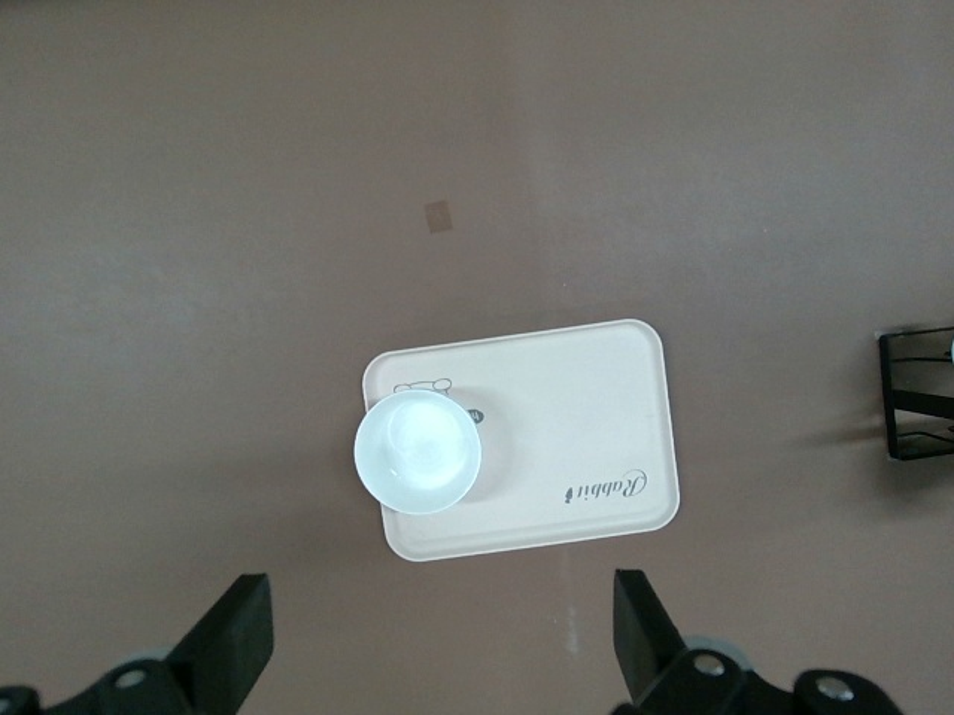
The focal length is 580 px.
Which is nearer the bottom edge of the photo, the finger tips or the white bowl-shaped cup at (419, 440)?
The finger tips.
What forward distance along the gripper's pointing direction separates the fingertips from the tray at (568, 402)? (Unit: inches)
16.9
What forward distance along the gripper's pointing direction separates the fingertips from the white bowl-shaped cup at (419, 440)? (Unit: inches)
16.3
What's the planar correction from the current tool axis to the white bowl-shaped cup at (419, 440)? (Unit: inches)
2.1 to the left; 2.0 down
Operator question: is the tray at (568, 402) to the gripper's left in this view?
No.
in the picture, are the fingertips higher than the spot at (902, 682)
Yes.
